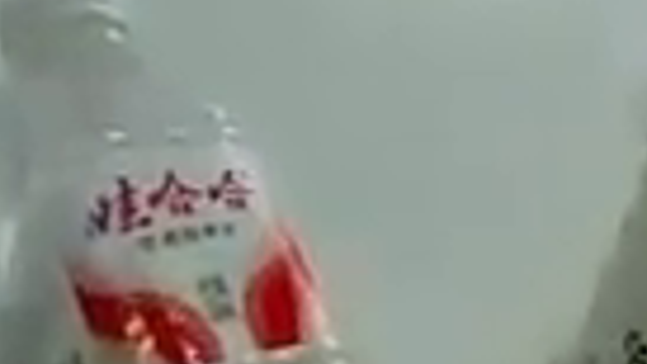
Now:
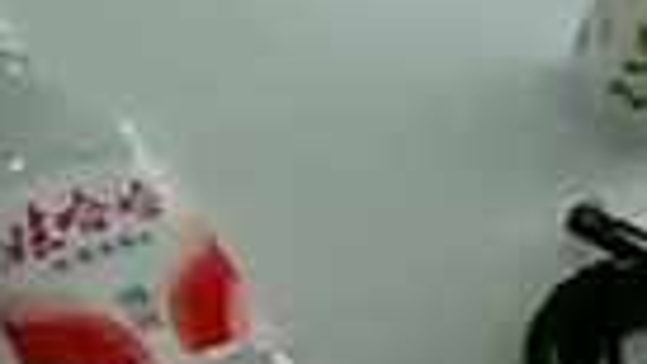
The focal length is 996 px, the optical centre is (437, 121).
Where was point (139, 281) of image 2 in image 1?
[218, 271]
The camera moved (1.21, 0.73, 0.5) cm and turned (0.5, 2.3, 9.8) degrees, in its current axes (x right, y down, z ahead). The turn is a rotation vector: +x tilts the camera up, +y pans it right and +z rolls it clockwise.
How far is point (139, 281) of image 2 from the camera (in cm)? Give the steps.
In image 1: (218, 271)
Lens distortion: too large to triangulate
Depth ~ 16.8 cm
